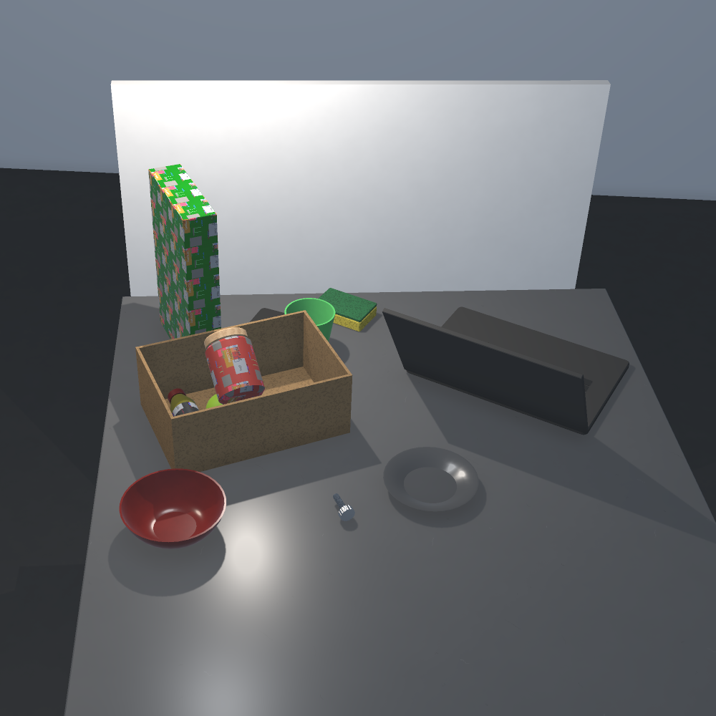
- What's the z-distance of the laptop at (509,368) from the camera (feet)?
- 6.1 ft.
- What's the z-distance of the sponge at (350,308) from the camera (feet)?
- 7.1 ft.
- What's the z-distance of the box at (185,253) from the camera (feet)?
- 6.2 ft.
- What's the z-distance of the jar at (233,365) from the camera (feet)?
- 6.0 ft.
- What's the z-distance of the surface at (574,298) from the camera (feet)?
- 7.5 ft.
